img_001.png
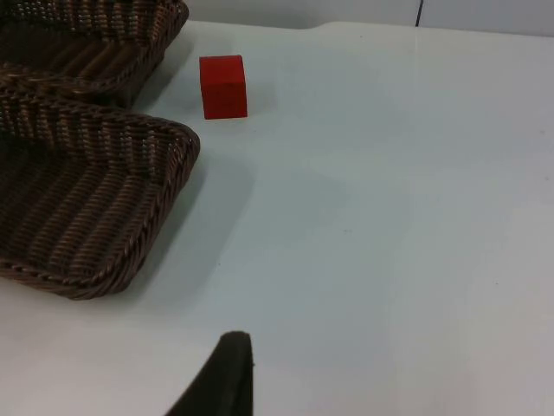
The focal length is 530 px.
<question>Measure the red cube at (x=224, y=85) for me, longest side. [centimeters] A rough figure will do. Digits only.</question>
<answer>7</answer>
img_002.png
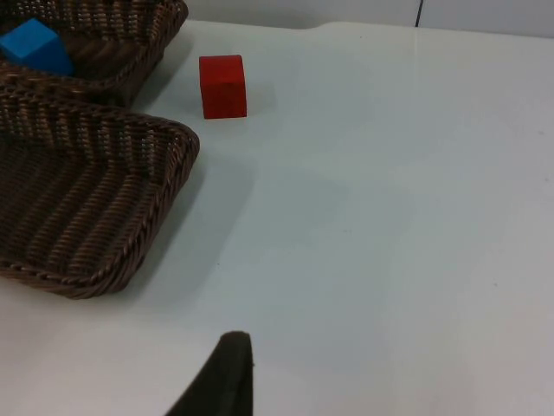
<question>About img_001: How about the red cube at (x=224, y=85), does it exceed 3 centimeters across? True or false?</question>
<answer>True.</answer>
